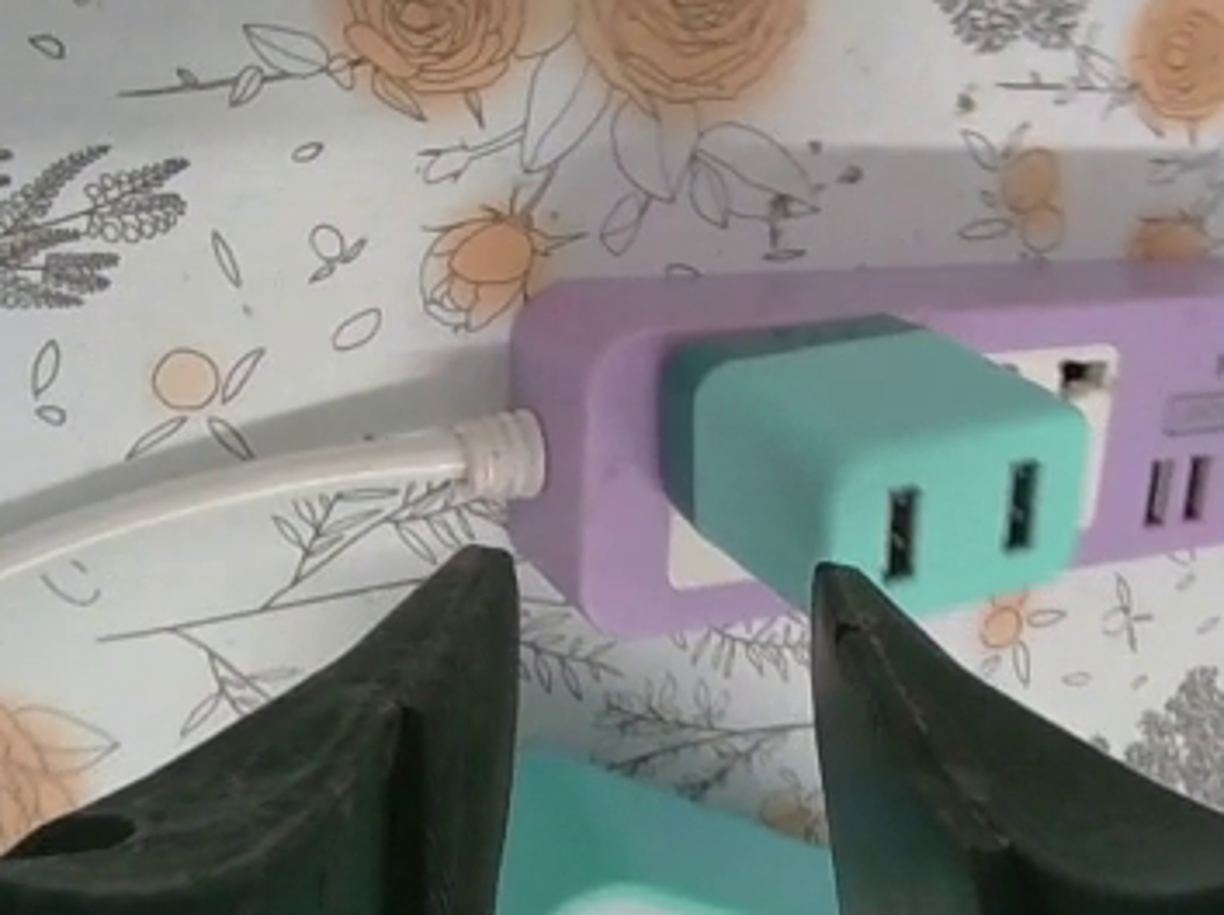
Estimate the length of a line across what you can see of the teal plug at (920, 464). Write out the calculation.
True span ≈ 5.7 cm
Edges: (664, 464), (1087, 464)
Apparent span = 1087 - 664 = 423 px
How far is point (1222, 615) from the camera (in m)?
0.309
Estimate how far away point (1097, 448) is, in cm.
23.5
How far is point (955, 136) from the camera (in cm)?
24.1
